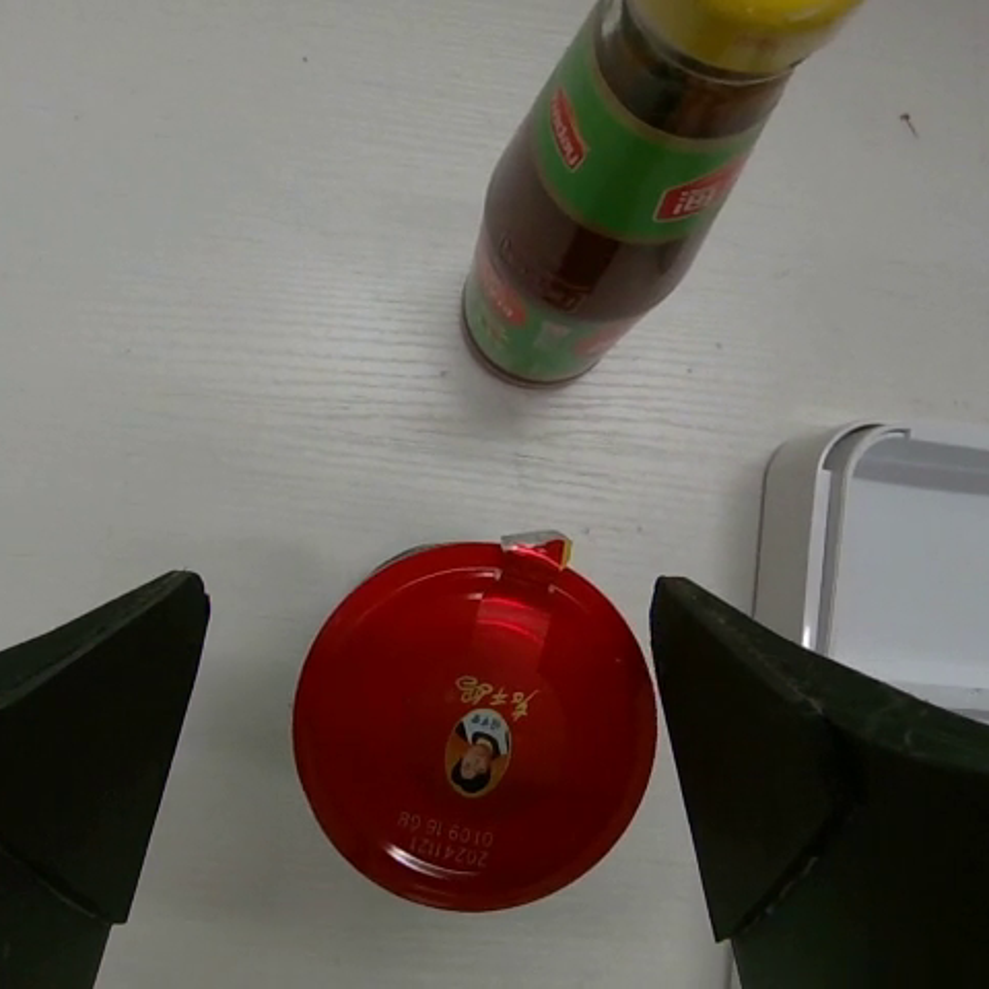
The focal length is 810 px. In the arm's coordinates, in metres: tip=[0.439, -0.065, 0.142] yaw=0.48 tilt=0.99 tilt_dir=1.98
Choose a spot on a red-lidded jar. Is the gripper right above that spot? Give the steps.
Red-lidded jar: pixel (474, 705)
Spot straight below the gripper: (423, 593)
Offset right in the picture ~ 0.009 m
Offset up in the picture ~ -0.020 m
Picture right, in the arm's axes = (cos(yaw), sin(yaw)) = (cos(0.48), sin(0.48)) = (0.887, 0.462)
Picture up, in the arm's axes = (-sin(yaw), cos(yaw)) = (-0.462, 0.887)
Move = offset right * picture right + offset up * picture up = 0.009 * (0.887, 0.462) + (-0.020) * (-0.462, 0.887) = (0.017, -0.014) m
Goal = tip + move = (0.439, -0.065) + (0.017, -0.014) = (0.456, -0.079) m
Distance to move = sqrt(0.017**2 + (-0.014)**2) = 0.022 m
Lined up (within 0.02 m)? 0.022 >= 0.02, so no
